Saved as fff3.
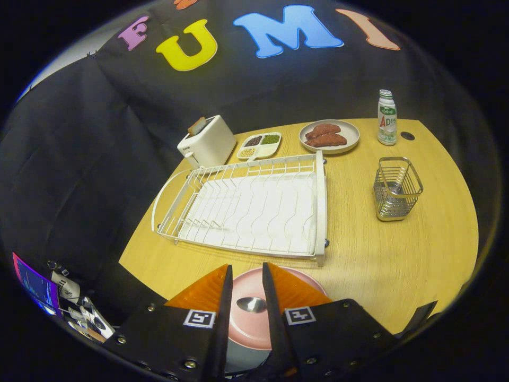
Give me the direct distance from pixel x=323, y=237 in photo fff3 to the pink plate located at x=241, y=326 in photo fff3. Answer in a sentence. The straight-line distance between pixel x=323, y=237 in photo fff3 and the pink plate located at x=241, y=326 in photo fff3 is 23.4 centimetres.
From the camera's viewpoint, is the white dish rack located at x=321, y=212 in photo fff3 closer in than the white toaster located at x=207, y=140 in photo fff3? yes
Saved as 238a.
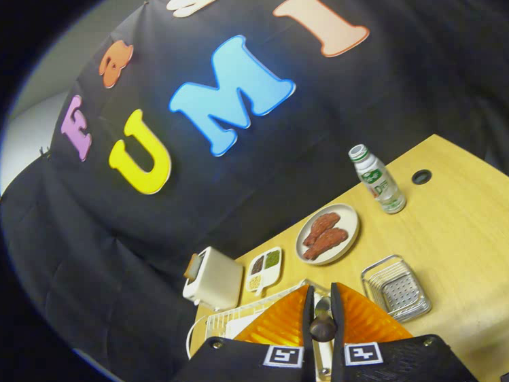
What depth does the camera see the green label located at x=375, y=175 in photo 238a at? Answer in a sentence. As far as I can tell, the green label located at x=375, y=175 in photo 238a is 40.6 centimetres from the camera.
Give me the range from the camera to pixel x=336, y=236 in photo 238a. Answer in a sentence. The z-distance from the camera to pixel x=336, y=236 in photo 238a is 53.2 centimetres.
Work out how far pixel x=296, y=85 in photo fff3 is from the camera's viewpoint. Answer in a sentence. The z-distance from the camera to pixel x=296, y=85 in photo fff3 is 55.5 centimetres.
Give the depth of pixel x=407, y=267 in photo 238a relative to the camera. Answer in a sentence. Pixel x=407, y=267 in photo 238a is at a depth of 26.8 centimetres.
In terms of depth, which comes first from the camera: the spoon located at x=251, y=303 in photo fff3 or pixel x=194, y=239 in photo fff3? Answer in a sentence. For the spoon located at x=251, y=303 in photo fff3 versus pixel x=194, y=239 in photo fff3, closer to the camera is the spoon located at x=251, y=303 in photo fff3.
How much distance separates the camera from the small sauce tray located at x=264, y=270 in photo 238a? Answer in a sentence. The picture puts the small sauce tray located at x=264, y=270 in photo 238a at a depth of 67.1 centimetres.
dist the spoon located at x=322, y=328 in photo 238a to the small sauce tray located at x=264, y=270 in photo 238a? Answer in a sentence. Taking depth into account, the spoon located at x=322, y=328 in photo 238a and the small sauce tray located at x=264, y=270 in photo 238a are 63.2 centimetres apart.
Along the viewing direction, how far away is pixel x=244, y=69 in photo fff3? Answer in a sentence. Pixel x=244, y=69 in photo fff3 is at a depth of 53.6 centimetres.
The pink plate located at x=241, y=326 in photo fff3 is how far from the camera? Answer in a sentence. The picture puts the pink plate located at x=241, y=326 in photo fff3 at a depth of 21.7 centimetres.
